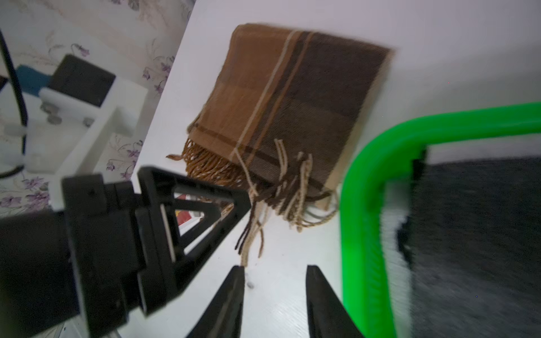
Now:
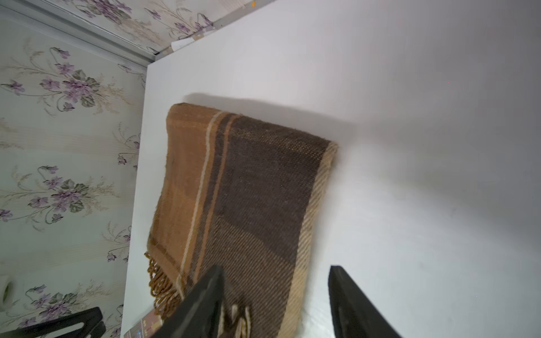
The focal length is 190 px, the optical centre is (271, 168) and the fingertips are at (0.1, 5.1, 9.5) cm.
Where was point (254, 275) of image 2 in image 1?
[318, 134]
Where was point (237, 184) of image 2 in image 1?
[313, 73]
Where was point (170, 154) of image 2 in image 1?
[230, 62]
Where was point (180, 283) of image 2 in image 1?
[237, 153]
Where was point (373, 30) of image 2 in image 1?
out of view
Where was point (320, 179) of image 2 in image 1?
[384, 65]
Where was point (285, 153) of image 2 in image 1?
[360, 50]
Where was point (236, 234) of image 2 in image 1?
[306, 108]
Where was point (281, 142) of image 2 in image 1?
[357, 45]
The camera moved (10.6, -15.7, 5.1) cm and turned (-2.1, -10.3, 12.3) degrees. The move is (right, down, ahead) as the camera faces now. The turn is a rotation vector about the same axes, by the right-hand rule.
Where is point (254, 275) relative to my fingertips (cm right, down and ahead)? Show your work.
Same point in image 1: (318, 134)
Lens distortion: small
Without the rotation = (318, 134) rotated by (2.1, 10.3, -12.3) degrees = (347, 111)
Parallax in y = 111 - 275 = -164 px
Pixels from centre = 111 - 168 = -57 px
Depth = (focal length * move down - pixels from centre * move ahead) / parallax = (190 * (-15.7) - (-57) * 5.1) / (-164) = (-2983 - (-290.7)) / (-164) = -2692.3 / (-164) = 16.4 cm
Right of the camera ≈ -1.4 cm
Down from the camera ≈ 8.6 cm
From the fingertips = (right, down, depth) - fingertips = (-1.4, 8.6, 16.4) - (0.1, 5.1, 9.5) = (-1.5, 3.5, 6.9) cm
Between the fingers? no
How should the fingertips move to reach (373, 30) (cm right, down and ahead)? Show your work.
Same point in image 1: out of view, so can't triangulate
Depth by eye ≈ 14.6 cm
Right of the camera ≈ 7.9 cm
Down from the camera ≈ -9.9 cm
From the fingertips = (right, down, depth) - fingertips = (7.9, -9.9, 14.6) - (0.1, 5.1, 9.5) = (7.8, -15.0, 5.1) cm
Between the fingers? no
